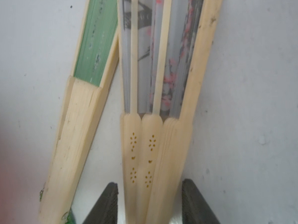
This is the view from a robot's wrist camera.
Tell me the horizontal and vertical moves to align the end effector with the partly spread blossom fan near (157,57).
right 0.9 cm, up 6.4 cm

How far does the hand need to go straight ahead to be even with the partly spread blossom fan near (157,57)?
roughly 2.5 cm

